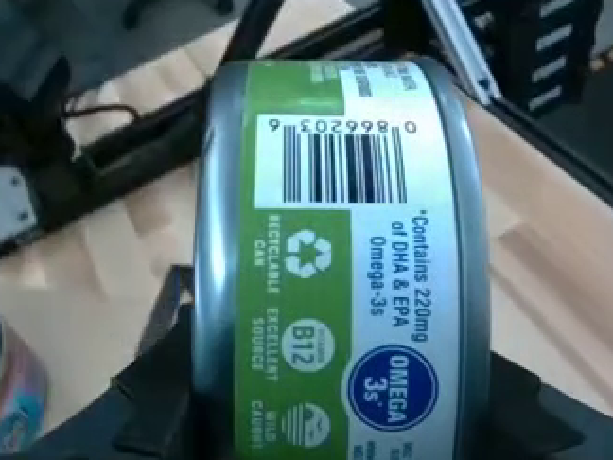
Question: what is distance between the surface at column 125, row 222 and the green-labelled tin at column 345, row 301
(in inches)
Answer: The distance from the surface at column 125, row 222 to the green-labelled tin at column 345, row 301 is 19.7 in.

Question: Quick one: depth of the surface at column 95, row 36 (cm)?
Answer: Along the camera's viewing axis, the surface at column 95, row 36 is 231.2 cm out.

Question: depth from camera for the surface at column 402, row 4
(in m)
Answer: The surface at column 402, row 4 is at a depth of 0.578 m.

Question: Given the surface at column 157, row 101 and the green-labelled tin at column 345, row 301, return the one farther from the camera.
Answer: Checking the surface at column 157, row 101 against the green-labelled tin at column 345, row 301, the farther from the camera turns out to be the surface at column 157, row 101.

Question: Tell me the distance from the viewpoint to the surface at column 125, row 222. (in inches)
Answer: Relative to the camera, the surface at column 125, row 222 sits at a depth of 21.2 in.

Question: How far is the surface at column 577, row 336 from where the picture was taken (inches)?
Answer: The range from the camera to the surface at column 577, row 336 is 15.9 in.

